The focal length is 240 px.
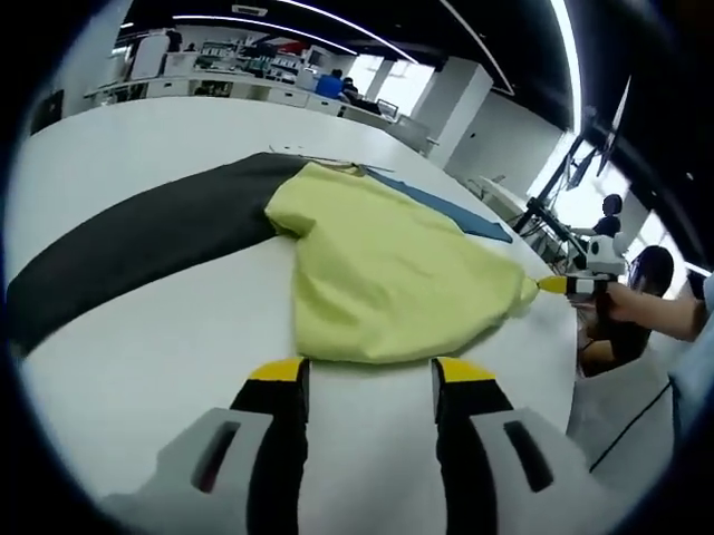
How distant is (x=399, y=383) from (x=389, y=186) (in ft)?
1.163

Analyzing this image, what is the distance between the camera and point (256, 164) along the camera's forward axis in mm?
267

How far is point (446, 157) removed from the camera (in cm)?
431.7

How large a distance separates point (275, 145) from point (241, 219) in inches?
9.79

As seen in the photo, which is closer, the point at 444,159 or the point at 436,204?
the point at 436,204

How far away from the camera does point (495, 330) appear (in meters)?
0.237

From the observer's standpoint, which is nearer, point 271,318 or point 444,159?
point 271,318

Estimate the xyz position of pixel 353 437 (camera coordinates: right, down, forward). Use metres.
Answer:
(-0.008, 0.099, 0.105)

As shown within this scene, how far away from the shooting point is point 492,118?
3985 millimetres

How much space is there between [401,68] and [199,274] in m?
6.816

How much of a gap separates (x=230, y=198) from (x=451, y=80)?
16.168 feet

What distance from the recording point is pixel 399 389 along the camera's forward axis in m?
0.141

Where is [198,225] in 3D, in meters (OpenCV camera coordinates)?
(-0.145, -0.031, 0.161)

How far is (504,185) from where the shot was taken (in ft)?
13.711

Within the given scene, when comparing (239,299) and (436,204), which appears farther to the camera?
(436,204)

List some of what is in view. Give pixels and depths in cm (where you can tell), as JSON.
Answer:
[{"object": "blue template strip", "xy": [450, 207]}, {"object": "yellow garment", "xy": [391, 262], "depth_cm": 23.2}, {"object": "dark grey template strip", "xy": [123, 240]}, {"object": "white table", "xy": [134, 334]}]

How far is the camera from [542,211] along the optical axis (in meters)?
0.763

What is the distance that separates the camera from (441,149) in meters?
4.065
